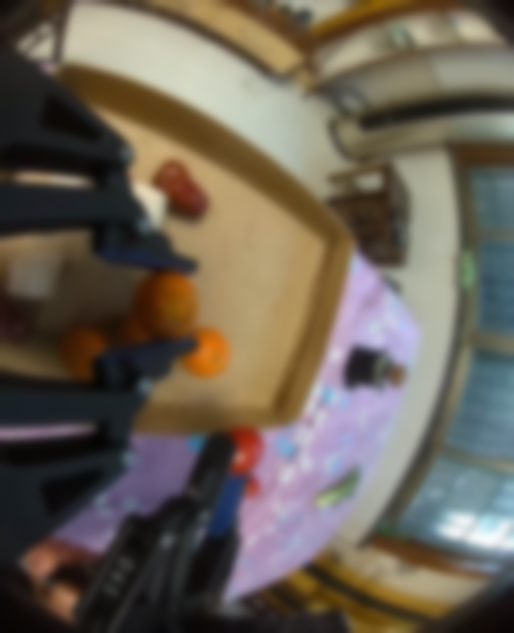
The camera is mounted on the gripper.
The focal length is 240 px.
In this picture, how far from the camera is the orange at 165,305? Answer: 9.9 centimetres
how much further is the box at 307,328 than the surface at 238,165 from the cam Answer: 8.1 centimetres
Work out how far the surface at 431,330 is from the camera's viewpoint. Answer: 105.3 centimetres
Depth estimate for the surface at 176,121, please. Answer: 12.5 centimetres
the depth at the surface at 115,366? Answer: 6.8 centimetres
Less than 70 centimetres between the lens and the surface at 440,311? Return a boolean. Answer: false
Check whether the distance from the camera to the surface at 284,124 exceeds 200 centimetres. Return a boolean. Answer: false
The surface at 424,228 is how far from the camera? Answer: 119.4 centimetres
